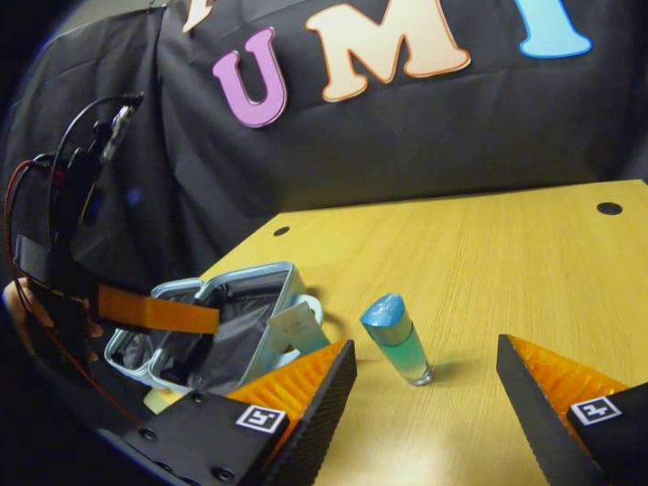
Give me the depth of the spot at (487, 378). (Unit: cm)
About 25.6 centimeters.
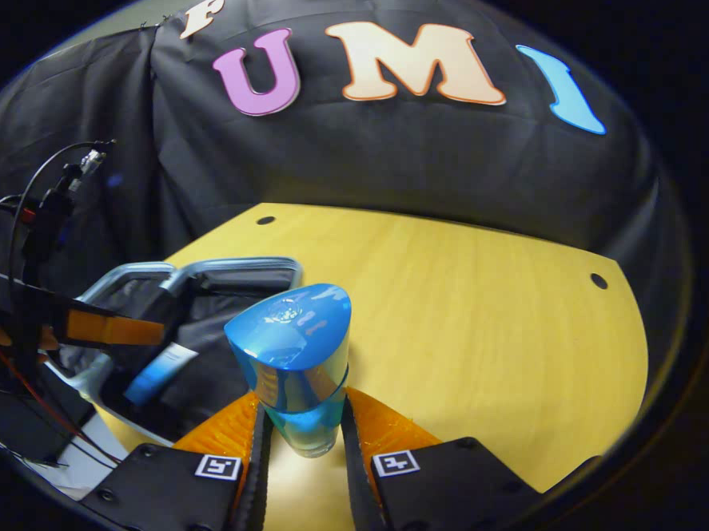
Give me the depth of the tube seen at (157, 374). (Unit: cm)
About 23.2 centimeters.
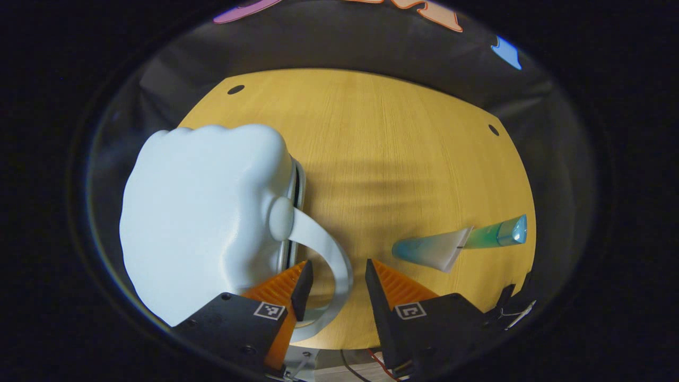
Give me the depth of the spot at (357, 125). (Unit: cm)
About 32.9 centimeters.
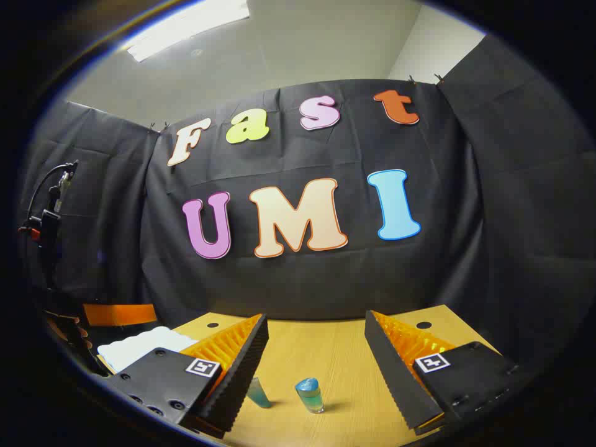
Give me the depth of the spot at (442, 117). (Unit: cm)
About 68.7 centimeters.
